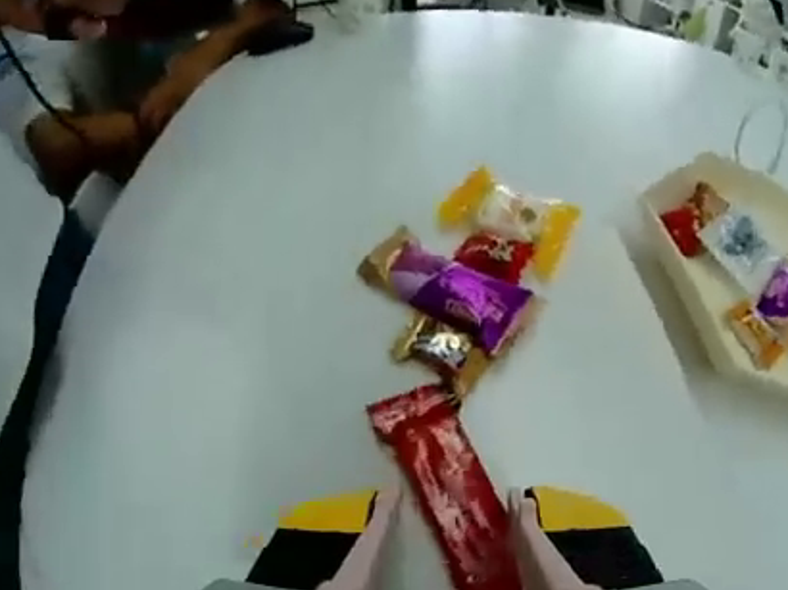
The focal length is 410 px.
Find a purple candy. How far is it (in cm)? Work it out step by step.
Position in the image: (441, 287)
Edge pixels: (398, 253), (515, 326)
Span in pixels = √((515 - 398)² + (326 - 253)²) = 138 px
Actual span ≈ 7.0 cm
Distance from the camera = focal length · actual span / span in pixels = 410 · 7.0 / 138 = 20.8 cm
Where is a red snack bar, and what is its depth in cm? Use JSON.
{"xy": [462, 508], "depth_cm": 13.6}
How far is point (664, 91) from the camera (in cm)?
40.1
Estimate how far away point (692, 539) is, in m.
0.134
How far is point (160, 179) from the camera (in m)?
0.270
